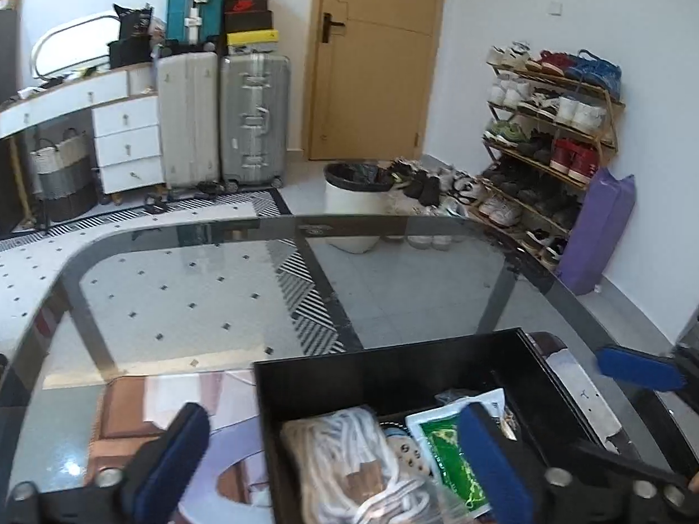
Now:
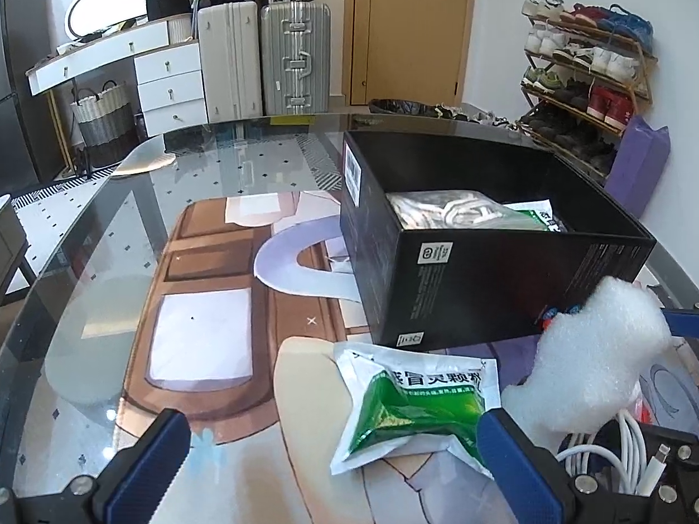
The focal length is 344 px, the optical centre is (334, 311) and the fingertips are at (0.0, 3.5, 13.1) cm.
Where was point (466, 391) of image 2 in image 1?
out of view
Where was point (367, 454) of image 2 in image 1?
out of view
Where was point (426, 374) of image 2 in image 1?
out of view
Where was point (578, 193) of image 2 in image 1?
[527, 371]
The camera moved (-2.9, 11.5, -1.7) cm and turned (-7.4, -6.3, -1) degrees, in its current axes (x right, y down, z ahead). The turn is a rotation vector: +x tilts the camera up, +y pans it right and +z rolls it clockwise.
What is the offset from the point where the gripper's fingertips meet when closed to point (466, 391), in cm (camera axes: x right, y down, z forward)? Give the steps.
Match in image 1: out of view, so can't triangulate
Estimated depth ≈ 13.8 cm
Right of the camera ≈ 5.7 cm
Down from the camera ≈ 3.5 cm
Offset = (right, down, depth) - fingertips = (5.7, 3.5, 13.8) - (0.0, 3.5, 13.1) = (5.7, 0.0, 0.7) cm
Between the fingers? no
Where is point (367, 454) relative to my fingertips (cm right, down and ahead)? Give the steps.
Match in image 1: out of view, so can't triangulate
Estimated depth ≈ 12.5 cm
Right of the camera ≈ 1.3 cm
Down from the camera ≈ 5.5 cm
Offset = (right, down, depth) - fingertips = (1.3, 5.5, 12.5) - (0.0, 3.5, 13.1) = (1.3, 2.0, -0.6) cm
Between the fingers? no
